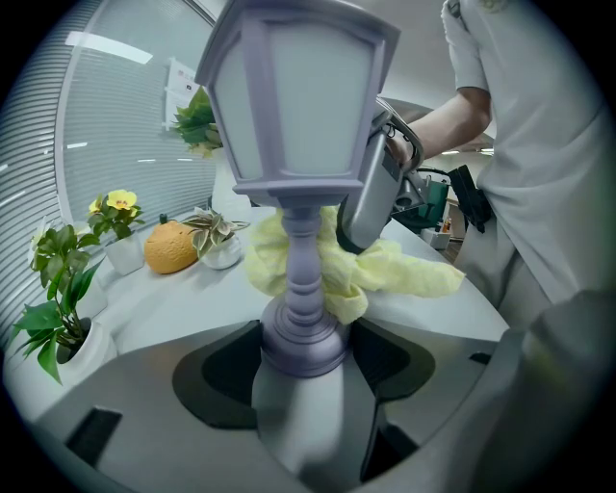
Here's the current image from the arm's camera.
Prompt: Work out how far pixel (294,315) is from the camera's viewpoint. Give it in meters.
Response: The depth is 0.077 meters.

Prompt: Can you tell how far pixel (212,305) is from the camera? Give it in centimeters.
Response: Depth: 13.1 centimeters.

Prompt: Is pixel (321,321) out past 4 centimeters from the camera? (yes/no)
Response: Yes

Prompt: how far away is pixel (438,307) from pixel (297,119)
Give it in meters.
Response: Estimated: 0.197 meters.

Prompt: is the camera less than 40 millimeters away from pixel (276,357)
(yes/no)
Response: No

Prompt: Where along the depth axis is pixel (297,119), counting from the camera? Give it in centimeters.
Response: Approximately 3.0 centimeters.

